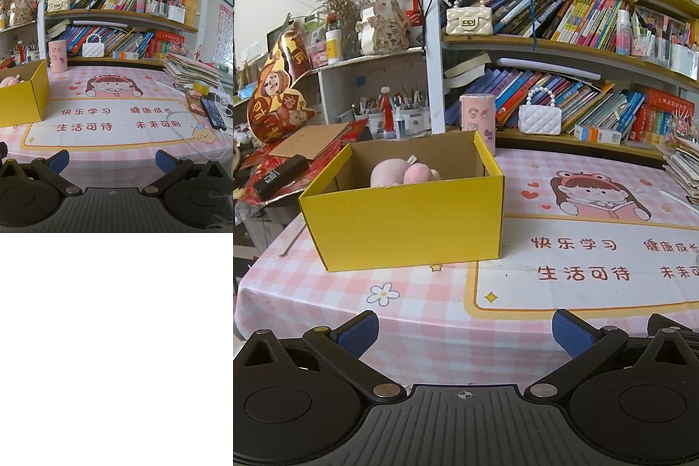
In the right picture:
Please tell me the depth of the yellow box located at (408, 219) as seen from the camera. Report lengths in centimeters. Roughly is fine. approximately 31 cm
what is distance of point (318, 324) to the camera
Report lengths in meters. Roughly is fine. approximately 0.31 m
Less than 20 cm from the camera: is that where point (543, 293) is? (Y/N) N
